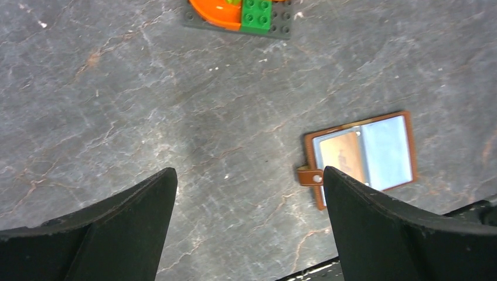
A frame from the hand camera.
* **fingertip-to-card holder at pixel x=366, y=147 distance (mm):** 245
